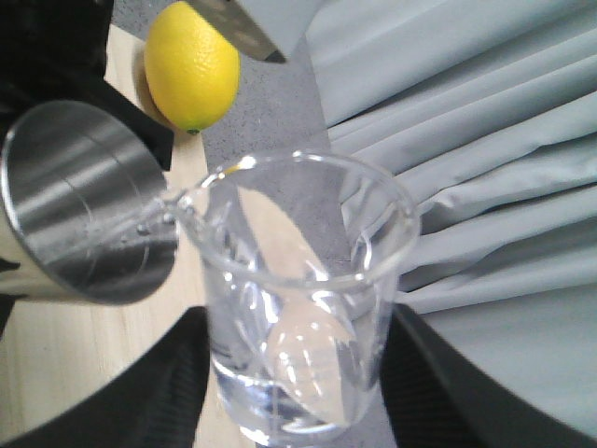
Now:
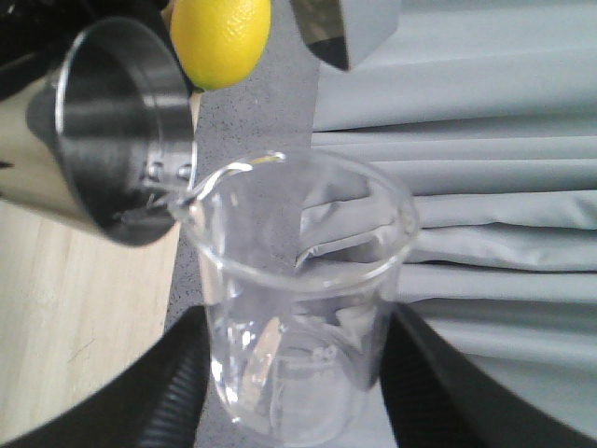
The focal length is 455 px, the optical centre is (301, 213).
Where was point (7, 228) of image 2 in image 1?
[61, 318]
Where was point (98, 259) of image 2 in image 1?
[156, 319]
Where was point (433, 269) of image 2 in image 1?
[495, 216]
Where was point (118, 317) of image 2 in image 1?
hidden
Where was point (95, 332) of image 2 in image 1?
hidden
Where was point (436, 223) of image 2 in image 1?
[479, 170]
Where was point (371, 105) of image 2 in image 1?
[374, 80]
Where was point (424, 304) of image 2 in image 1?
[498, 254]
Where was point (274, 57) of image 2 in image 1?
[263, 73]
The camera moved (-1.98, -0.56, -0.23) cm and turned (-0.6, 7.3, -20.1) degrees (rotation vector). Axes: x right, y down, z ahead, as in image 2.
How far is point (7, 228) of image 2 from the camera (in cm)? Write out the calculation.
Match in image 1: (61, 318)
Lens distortion: small
Without the rotation = (61, 318) rotated by (0.6, -7.3, 20.1) degrees = (-41, 215)
Shift in x = -41 - 7 = -48 px
Pixels from centre = -41 - 301 = -342 px
Depth = (focal length · move right - pixels from centre · move ahead) / shift = (455 · (-1.98) - (-342) · (-0.23)) / (-48) = (-900.9 - 78.66) / (-48) = -979.56 / (-48) = 20.4 cm
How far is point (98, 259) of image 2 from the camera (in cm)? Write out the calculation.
Match in image 1: (156, 319)
Lens distortion: small
Without the rotation = (156, 319) rotated by (0.6, -7.3, 20.1) degrees = (62, 250)
Shift in x = 62 - 98 = -36 px
Pixels from centre = 62 - 301 = -239 px
Depth = (focal length · move right - pixels from centre · move ahead) / shift = (455 · (-1.98) - (-239) · (-0.23)) / (-36) = (-900.9 - 54.97) / (-36) = -955.87 / (-36) = 26.6 cm
